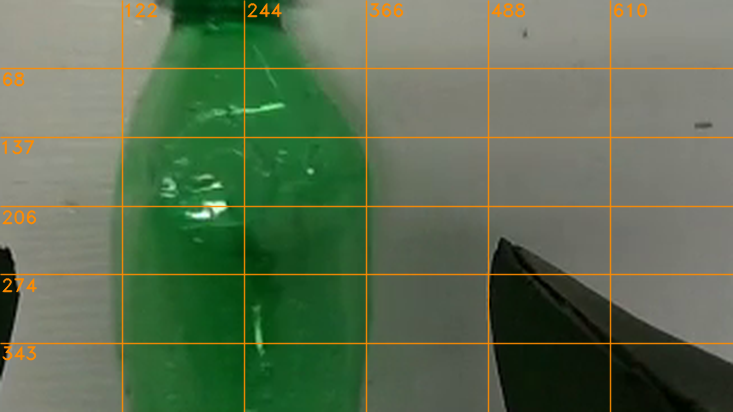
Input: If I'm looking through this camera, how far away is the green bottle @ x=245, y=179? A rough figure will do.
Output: 200 mm
